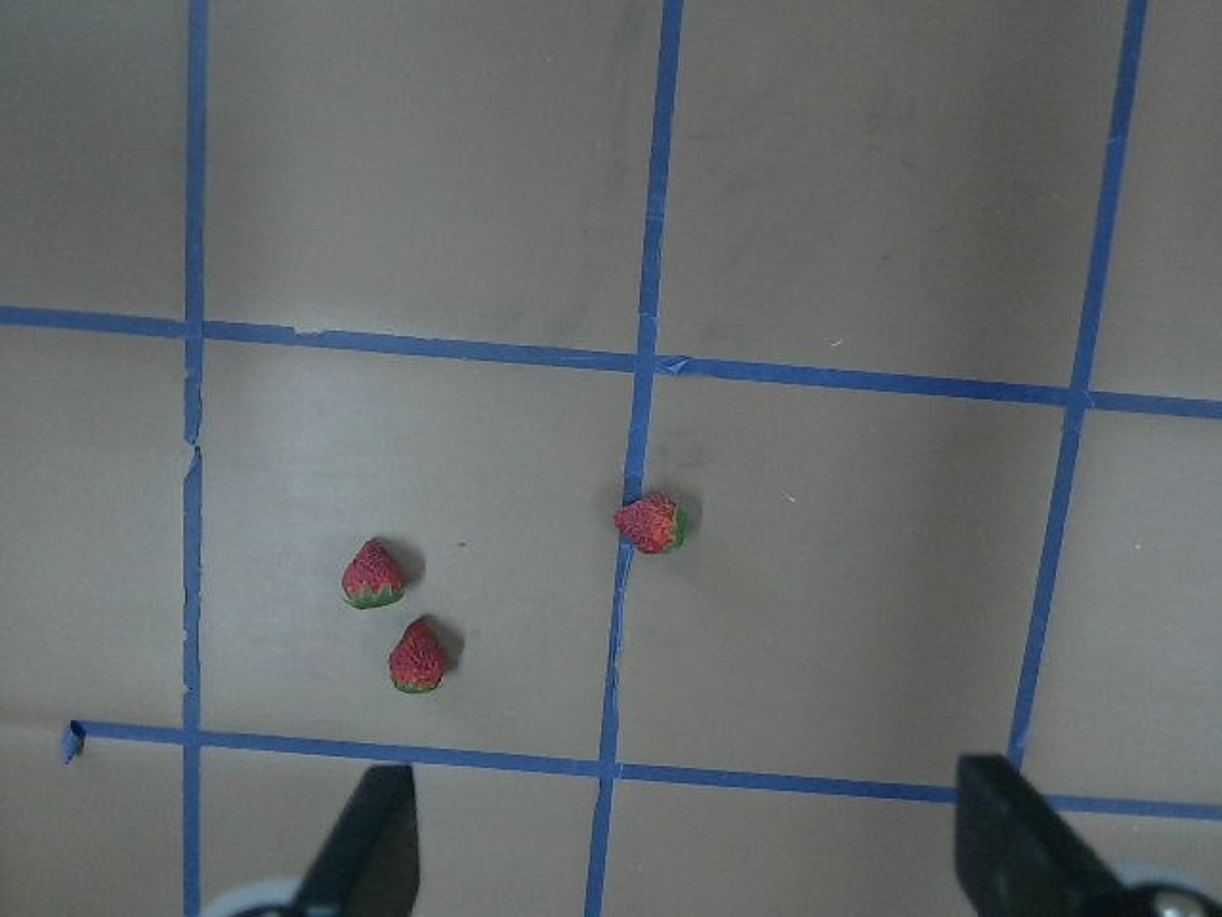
Input: please estimate depth for the red strawberry at [417, 660]
Output: Somewhere near 48.5 cm.
Input: Tell me how wide the red strawberry at [417, 660] is.
Output: 3.2 cm wide.
